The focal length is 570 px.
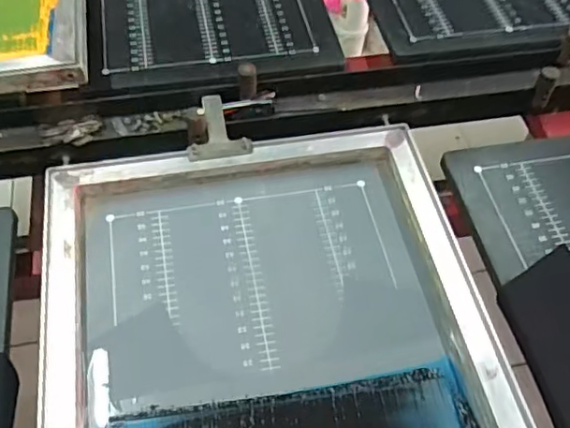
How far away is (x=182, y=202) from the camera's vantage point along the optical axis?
709 mm

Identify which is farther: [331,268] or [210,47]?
[210,47]

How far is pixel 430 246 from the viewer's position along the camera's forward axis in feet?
2.140

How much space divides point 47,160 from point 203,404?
382 mm

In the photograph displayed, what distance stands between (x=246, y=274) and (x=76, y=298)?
0.620ft

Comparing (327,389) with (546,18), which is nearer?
(327,389)

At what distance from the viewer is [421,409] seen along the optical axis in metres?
0.551

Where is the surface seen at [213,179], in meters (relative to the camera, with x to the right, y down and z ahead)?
(-0.090, -0.040, 0.716)

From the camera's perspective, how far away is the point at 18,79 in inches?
28.07

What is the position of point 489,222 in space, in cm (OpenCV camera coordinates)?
(25.3, 1.4, 71.1)

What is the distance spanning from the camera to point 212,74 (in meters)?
0.857

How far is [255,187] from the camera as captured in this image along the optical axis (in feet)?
2.361

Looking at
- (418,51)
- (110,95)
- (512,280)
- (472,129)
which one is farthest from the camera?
(472,129)

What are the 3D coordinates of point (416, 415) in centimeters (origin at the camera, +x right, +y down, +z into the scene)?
(13.1, 20.3, 54.8)

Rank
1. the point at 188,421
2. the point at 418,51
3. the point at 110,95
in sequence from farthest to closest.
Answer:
the point at 418,51
the point at 110,95
the point at 188,421

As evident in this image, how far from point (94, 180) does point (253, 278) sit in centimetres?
23.6

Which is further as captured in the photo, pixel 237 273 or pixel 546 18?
pixel 546 18

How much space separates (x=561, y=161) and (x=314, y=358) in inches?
17.13

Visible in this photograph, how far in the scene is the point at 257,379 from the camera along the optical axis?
57.0 centimetres

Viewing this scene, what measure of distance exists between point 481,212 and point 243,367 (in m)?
0.360

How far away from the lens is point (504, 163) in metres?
0.766

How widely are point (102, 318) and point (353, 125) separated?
413mm

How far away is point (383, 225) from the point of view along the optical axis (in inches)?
27.49
